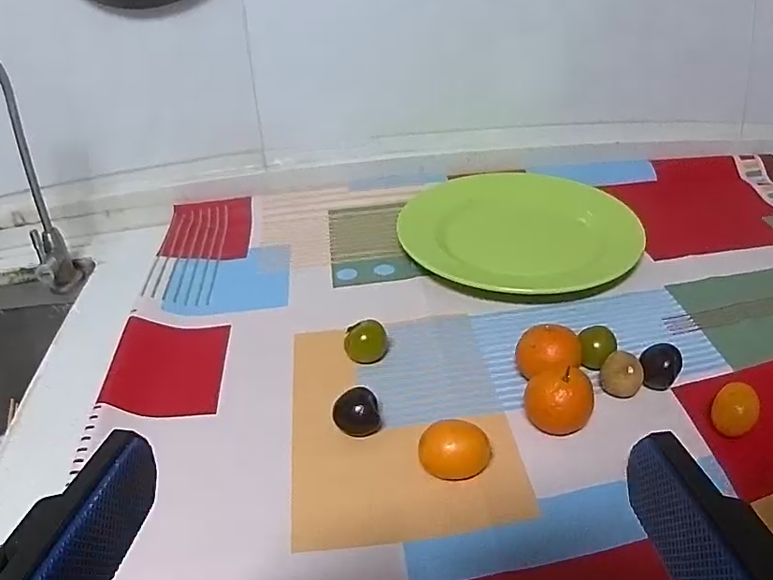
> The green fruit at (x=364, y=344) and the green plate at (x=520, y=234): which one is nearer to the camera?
Should be the green fruit.
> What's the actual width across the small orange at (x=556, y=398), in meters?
0.039 m
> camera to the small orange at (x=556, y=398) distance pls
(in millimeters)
Roughly 296 mm.
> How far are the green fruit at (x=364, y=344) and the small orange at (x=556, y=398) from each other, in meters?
The distance is about 0.129 m.
